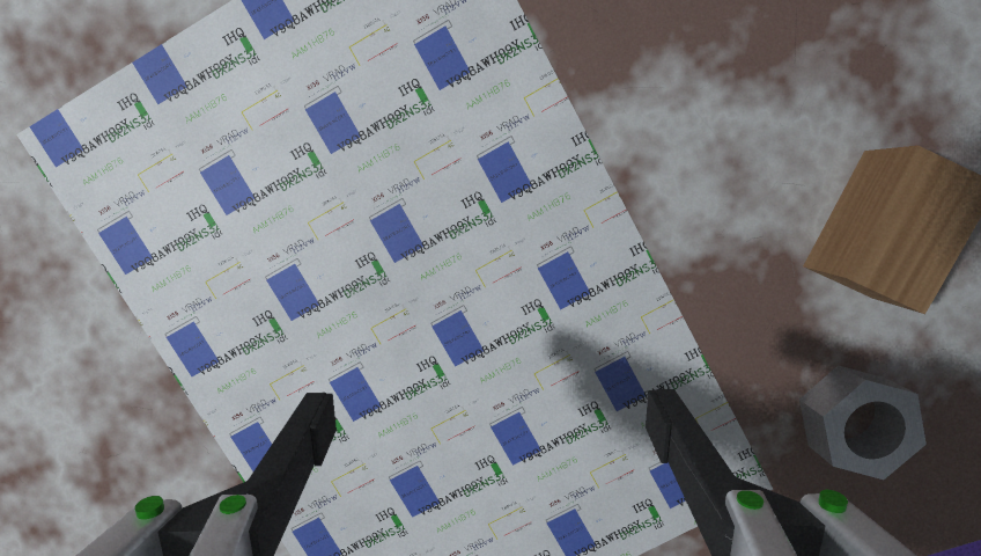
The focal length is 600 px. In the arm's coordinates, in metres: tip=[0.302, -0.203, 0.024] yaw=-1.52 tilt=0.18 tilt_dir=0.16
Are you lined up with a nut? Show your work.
Nut: pixel (882, 436)
Going straight down, the gripper lands at: (494, 317)
Gap right in the image ≈ 0.166 m
Gap up in the image ≈ -0.050 m
Image right, in the arm's axes = (cos(yaw), sin(yaw)) = (cos(-1.52), sin(-1.52)) = (0.051, -0.999)
Image up, in the arm's axes = (-sin(yaw), cos(yaw)) = (0.999, 0.051)
Move = gap right × image right + gap up × image up = 0.166 × (0.051, -0.999) + (-0.050) × (0.999, 0.051) = (-0.041, -0.168) m
New position = tip + move = (0.302, -0.203) + (-0.041, -0.168) = (0.261, -0.371) m
Distance to move = √((-0.041)² + (-0.168)²) = 0.173 m
Lined up (within 0.02 m)? 0.173 ≥ 0.02, so no
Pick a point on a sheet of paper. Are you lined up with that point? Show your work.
Sheet of paper: pixel (393, 273)
Going straight down, the gripper lands at: (494, 317)
Gap right in the image ≈ -0.043 m
Gap up in the image ≈ 0.019 m
Image right, in the arm's axes = (cos(yaw), sin(yaw)) = (cos(-1.52), sin(-1.52)) = (0.051, -0.999)
Image up, in the arm's axes = (-sin(yaw), cos(yaw)) = (0.999, 0.051)
Move = gap right × image right + gap up × image up = -0.043 × (0.051, -0.999) + 0.019 × (0.999, 0.051) = (0.017, 0.044) m
New position = tip + move = (0.302, -0.203) + (0.017, 0.044) = (0.319, -0.159) m
Distance to move = √(0.017² + 0.044²) = 0.047 m
Lined up (within 0.02 m)? 0.047 ≥ 0.02, so no
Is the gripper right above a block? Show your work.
Block: pixel (899, 226)
Going straight down, the gripper lands at: (494, 317)
Gap right in the image ≈ 0.150 m
Gap up in the image ≈ 0.040 m
Image right, in the arm's axes = (cos(yaw), sin(yaw)) = (cos(-1.52), sin(-1.52)) = (0.051, -0.999)
Image up, in the arm's axes = (-sin(yaw), cos(yaw)) = (0.999, 0.051)
Move = gap right × image right + gap up × image up = 0.150 × (0.051, -0.999) + 0.040 × (0.999, 0.051) = (0.048, -0.148) m
New position = tip + move = (0.302, -0.203) + (0.048, -0.148) = (0.350, -0.351) m
Distance to move = √(0.048² + (-0.148)²) = 0.156 m
Lined up (within 0.02 m)? 0.156 ≥ 0.02, so no
